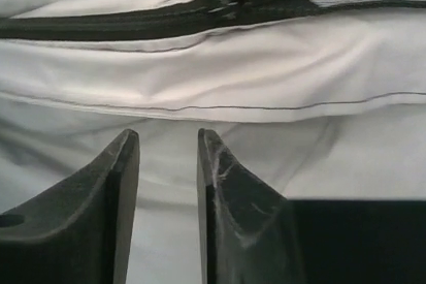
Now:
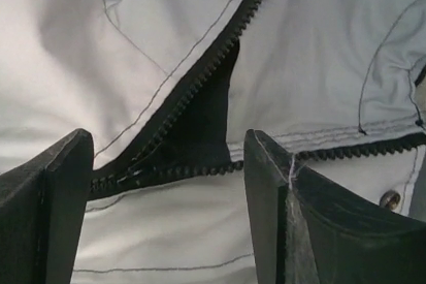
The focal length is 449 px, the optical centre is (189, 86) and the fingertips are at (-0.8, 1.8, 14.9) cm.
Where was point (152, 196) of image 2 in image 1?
[237, 38]
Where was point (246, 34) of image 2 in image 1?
out of view
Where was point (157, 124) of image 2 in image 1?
out of view
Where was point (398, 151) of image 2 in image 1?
out of view
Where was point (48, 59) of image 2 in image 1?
out of view
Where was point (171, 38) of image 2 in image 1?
out of view
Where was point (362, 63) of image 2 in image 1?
out of view
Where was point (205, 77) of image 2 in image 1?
out of view
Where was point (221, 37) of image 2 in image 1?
out of view
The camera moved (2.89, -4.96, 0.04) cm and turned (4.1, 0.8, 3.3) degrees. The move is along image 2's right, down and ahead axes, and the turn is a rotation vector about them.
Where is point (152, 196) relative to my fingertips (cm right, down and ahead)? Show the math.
In image 1: (237, 38)
Lens distortion: small
With the camera's turn undone = (237, 38) rotated by (-4.1, -0.8, -3.3) degrees = (229, 68)
Disparity in y = 68 - 196 = -128 px
Pixels from centre = 68 - 86 = -18 px
Depth = (focal length * move down - pixels from centre * move ahead) / disparity = (449 * (-4.96) - (-18) * 0.04) / (-128) = (-2227.04 - (-0.72)) / (-128) = -2226.32 / (-128) = 17.4 cm
Right of the camera = (x - centre x) * depth / focal length = (152 - 189) * 17.4 / 449 = -1.4 cm
Down from the camera = (y - centre y) * depth / focal length = (196 - 86) * 17.4 / 449 = 4.3 cm
Offset = (right, down, depth) - fingertips = (-1.4, 4.3, 17.4) - (-0.8, 1.8, 14.9) = (-0.6, 2.5, 2.5) cm
Would closing now pinch that exact spot? no
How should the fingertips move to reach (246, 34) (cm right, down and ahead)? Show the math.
In image 1: out of view, so can't triangulate
Depth ~ 19.9 cm
Right of the camera = (x - centre x) * depth / focal length = (246 - 189) * 19.9 / 449 = 2.5 cm
Down from the camera = (y - centre y) * depth / focal length = (34 - 86) * 19.9 / 449 = -2.3 cm
Offset = (right, down, depth) - fingertips = (2.5, -2.3, 19.9) - (-0.8, 1.8, 14.9) = (3.3, -4.1, 5.0) cm
Would closing now pinch that exact spot? no
